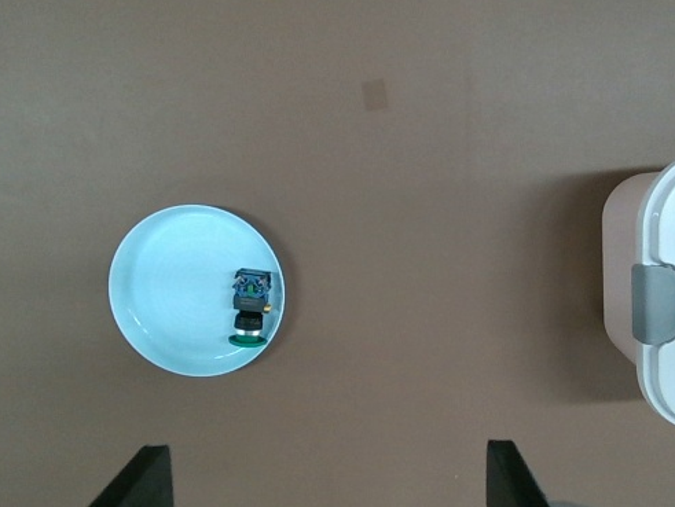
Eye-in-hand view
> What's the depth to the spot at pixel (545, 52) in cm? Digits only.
52.4
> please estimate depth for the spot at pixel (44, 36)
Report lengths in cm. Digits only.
55.1
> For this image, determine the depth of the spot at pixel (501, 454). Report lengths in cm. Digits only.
13.5
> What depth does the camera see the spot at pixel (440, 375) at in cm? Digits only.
58.2
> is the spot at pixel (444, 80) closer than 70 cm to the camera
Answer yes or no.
Yes.
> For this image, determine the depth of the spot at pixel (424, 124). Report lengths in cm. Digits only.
54.1
